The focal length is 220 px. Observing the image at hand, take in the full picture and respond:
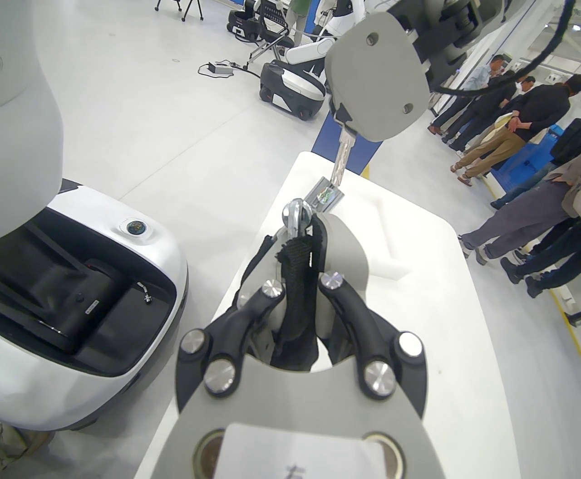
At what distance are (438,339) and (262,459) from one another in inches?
20.08

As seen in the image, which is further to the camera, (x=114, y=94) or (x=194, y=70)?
(x=194, y=70)

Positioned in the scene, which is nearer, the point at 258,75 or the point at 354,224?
the point at 354,224

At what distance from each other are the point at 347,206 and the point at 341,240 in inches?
17.59

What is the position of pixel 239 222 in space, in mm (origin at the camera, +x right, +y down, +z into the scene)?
(-353, -38, 1269)

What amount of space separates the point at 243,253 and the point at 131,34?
3.35m

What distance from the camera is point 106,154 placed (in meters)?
1.26

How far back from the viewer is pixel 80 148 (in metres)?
1.21

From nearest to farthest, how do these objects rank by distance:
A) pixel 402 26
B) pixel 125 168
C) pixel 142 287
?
1. pixel 402 26
2. pixel 142 287
3. pixel 125 168

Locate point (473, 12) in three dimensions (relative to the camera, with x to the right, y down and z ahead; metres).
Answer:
(0.086, -0.109, 0.100)

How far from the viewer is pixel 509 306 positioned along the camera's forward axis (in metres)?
1.71

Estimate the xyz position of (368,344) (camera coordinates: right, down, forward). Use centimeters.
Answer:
(2.1, 3.5, 6.6)

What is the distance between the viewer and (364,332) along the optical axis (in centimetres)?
6.9

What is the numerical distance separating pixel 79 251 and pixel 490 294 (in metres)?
2.50

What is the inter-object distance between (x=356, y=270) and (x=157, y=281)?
0.70 meters

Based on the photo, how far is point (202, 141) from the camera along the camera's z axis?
1.62m

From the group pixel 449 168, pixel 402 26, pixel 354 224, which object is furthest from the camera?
pixel 449 168

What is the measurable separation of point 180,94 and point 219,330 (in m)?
2.52

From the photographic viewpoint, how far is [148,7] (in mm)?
3127

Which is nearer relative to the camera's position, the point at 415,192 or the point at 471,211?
the point at 415,192

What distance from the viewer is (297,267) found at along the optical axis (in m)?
0.11

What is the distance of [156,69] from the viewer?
2.06 m

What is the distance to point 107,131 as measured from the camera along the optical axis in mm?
1369
